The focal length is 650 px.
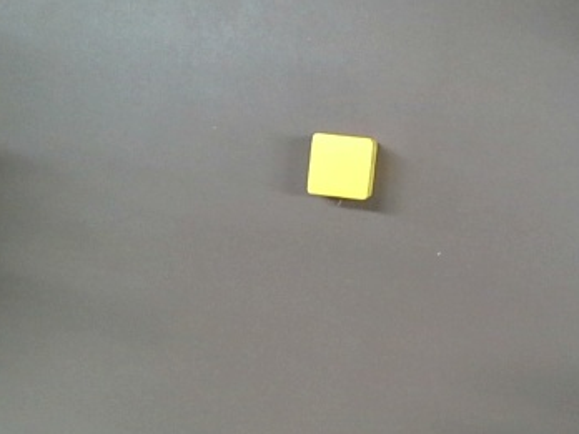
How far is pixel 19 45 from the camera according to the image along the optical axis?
624 millimetres

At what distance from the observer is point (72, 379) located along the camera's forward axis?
640mm

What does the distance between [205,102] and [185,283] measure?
167mm

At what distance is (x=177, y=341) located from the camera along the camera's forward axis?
61.5cm

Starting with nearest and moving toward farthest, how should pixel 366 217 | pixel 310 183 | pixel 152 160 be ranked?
pixel 310 183 < pixel 366 217 < pixel 152 160

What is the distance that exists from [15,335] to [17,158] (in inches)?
6.69

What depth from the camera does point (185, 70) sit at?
1.947 ft

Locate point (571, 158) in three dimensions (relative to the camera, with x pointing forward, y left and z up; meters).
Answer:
(0.529, -0.240, 0.050)

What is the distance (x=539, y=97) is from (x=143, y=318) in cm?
41.0

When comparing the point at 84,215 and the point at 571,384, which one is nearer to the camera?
the point at 571,384

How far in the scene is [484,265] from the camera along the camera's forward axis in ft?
1.81

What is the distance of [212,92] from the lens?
1.935 feet

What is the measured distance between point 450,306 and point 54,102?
40.8cm

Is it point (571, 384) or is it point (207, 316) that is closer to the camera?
point (571, 384)

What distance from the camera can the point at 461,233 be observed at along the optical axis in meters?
0.55

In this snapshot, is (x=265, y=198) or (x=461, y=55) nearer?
(x=461, y=55)

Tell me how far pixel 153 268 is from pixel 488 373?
1.053ft

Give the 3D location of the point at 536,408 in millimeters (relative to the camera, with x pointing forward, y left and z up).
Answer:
(550, -220, -171)

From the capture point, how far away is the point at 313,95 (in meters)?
0.57

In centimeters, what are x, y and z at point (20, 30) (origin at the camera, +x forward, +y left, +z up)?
(62.3, 24.5, 17.1)

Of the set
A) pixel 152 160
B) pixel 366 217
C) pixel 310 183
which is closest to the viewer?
pixel 310 183

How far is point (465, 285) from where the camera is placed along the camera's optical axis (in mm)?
556
